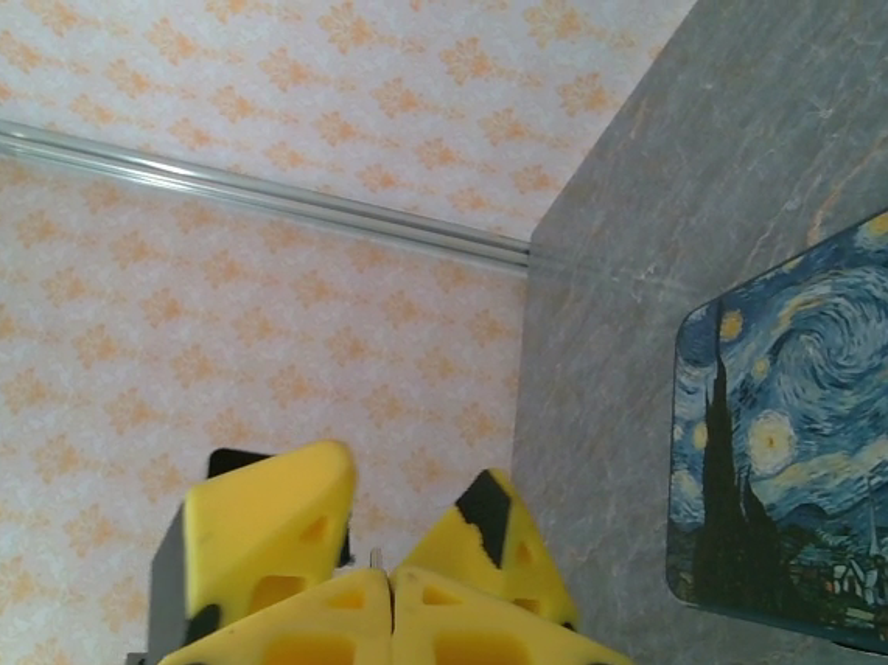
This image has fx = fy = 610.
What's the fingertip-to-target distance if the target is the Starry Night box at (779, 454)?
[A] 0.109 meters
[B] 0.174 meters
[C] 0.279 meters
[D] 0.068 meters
B
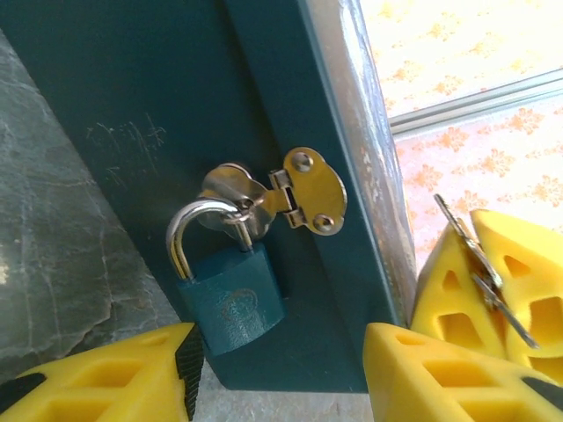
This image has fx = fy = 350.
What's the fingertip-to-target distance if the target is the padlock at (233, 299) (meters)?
0.018 meters
